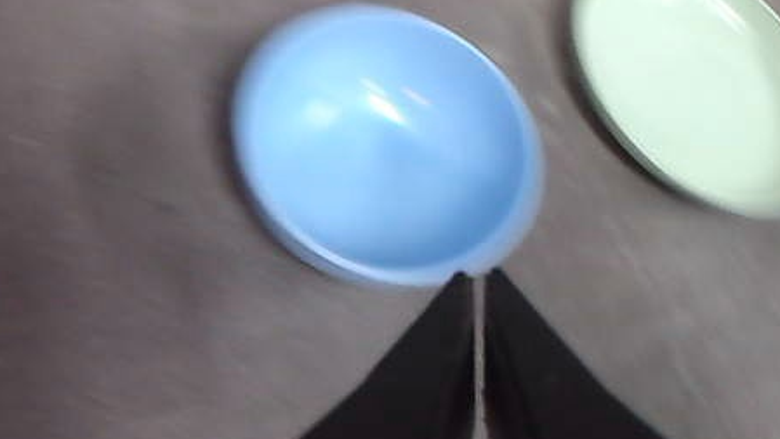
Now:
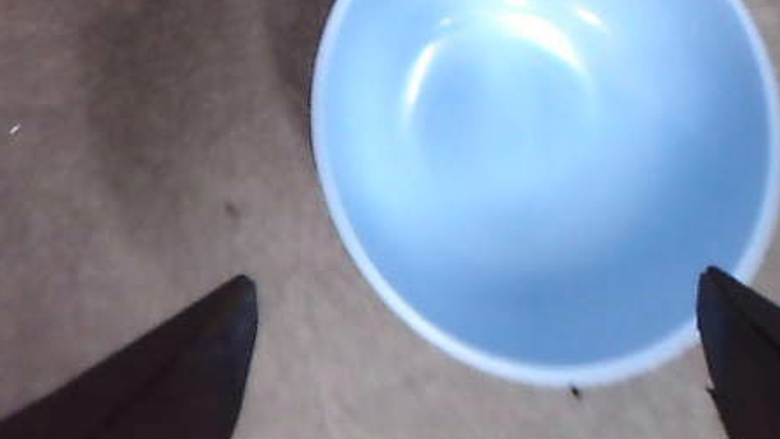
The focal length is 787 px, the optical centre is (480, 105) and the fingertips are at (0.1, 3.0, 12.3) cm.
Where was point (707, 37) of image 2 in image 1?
[493, 119]
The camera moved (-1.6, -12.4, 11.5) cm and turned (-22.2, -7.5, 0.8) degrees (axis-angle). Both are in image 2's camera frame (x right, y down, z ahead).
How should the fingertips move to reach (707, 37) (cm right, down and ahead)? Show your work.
Same point in image 1: (493, 119)
Lens distortion: small
Without the rotation = (493, 119) rotated by (22.2, 7.5, -0.8) degrees = (601, -203)
Shift in y = -203 - 37 = -240 px
Pixels from centre = -203 - 105 = -308 px
Depth = (focal length · move down - pixels from centre · move ahead) / shift = (787 · (-12.4) - (-308) · 11.5) / (-240) = (-9758.8 - (-3542)) / (-240) = -6216.8 / (-240) = 25.9 cm
Right of the camera = (x - centre x) · depth / focal length = (707 - 480) · 25.9 / 787 = 7.5 cm
Down from the camera = (y - centre y) · depth / focal length = (37 - 105) · 25.9 / 787 = -2.2 cm
From the fingertips = (right, down, depth) - fingertips = (7.5, -2.2, 25.9) - (0.1, 3.0, 12.3) = (7.4, -5.2, 13.6) cm
Between the fingers? no
